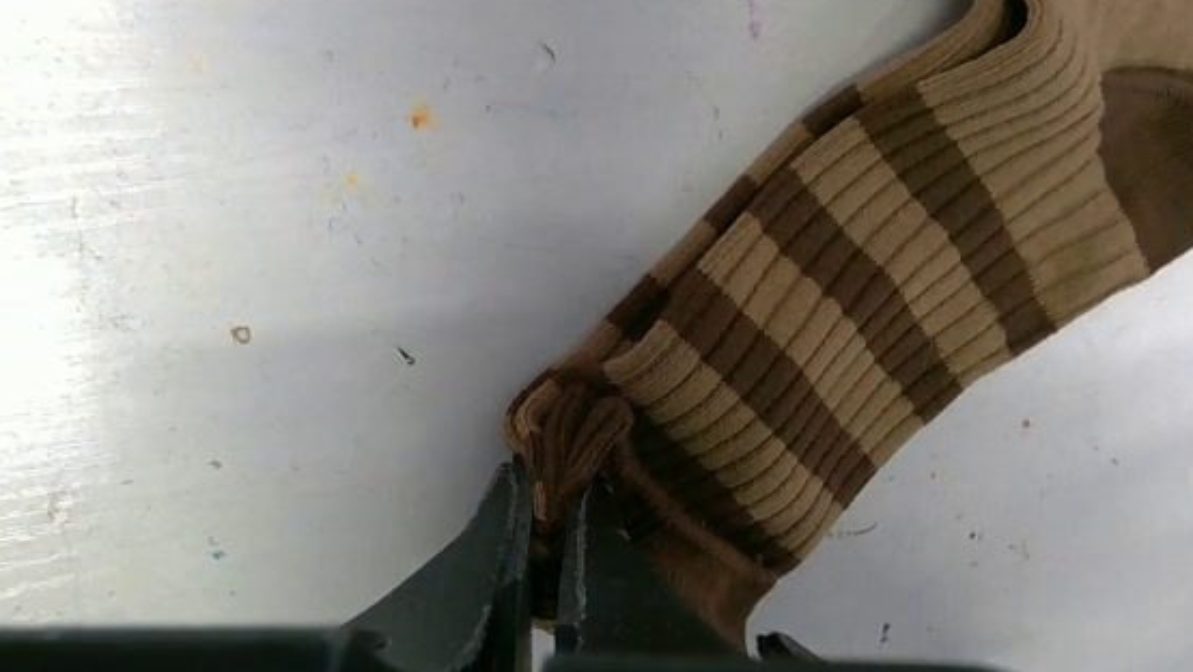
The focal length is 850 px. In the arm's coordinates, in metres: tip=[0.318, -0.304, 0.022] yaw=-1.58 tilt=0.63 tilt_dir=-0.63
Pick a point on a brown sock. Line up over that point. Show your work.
Brown sock: pixel (993, 197)
Going straight down, the gripper lands at: (540, 458)
Error right in the picture ≈ 0.088 m
Error up in the picture ≈ 0.046 m
Picture right, in the arm's axes = (cos(yaw), sin(yaw)) = (cos(-1.58), sin(-1.58)) = (-0.009, -1.000)
Picture up, in the arm's axes = (-sin(yaw), cos(yaw)) = (1.000, -0.009)
Move = error right * picture right + error up * picture up = 0.088 * (-0.009, -1.000) + 0.046 * (1.000, -0.009) = (0.045, -0.088) m
Target = tip + move = (0.318, -0.304) + (0.045, -0.088) = (0.363, -0.392) m
Length of the move = sqrt(0.045^2 + (-0.088)^2) = 0.099 m
Lined up to begin with (within 0.02 m)? 0.099 >= 0.02, so no
